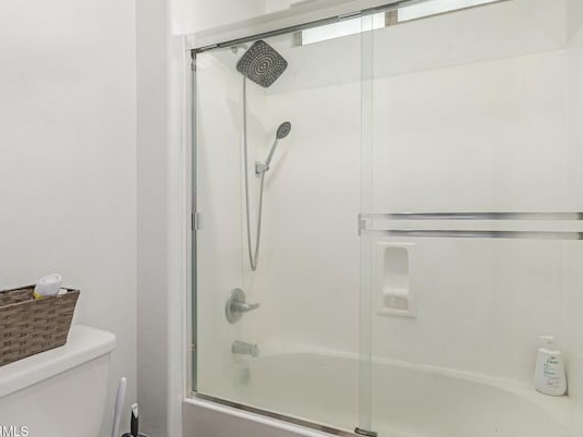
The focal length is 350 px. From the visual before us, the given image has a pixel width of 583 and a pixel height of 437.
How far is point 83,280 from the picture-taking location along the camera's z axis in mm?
1064

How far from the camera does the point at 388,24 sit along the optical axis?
1.21 meters

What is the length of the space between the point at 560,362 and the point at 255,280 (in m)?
1.13

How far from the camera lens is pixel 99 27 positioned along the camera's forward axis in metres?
1.11

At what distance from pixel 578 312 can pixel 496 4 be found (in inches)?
41.5

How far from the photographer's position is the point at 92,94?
1.09m

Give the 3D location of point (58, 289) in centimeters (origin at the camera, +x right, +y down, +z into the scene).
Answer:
(-53, 16, 81)

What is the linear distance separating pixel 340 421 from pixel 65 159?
116 centimetres

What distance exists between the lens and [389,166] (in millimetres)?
1417

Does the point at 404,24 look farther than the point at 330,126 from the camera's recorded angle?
No

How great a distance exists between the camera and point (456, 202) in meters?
1.36

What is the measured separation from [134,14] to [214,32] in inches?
10.7

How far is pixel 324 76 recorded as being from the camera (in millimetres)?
1422

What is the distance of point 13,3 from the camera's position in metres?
0.91

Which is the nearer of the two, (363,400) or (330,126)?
(363,400)

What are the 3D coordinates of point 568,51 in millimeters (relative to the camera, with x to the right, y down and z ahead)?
(964, -580, 1203)

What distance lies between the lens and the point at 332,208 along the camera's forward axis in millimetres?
1524

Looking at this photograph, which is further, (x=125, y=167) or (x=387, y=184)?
(x=387, y=184)

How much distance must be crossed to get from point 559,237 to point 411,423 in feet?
2.58

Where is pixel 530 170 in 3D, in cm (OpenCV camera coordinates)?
(86, -17, 125)

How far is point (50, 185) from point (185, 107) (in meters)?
0.50
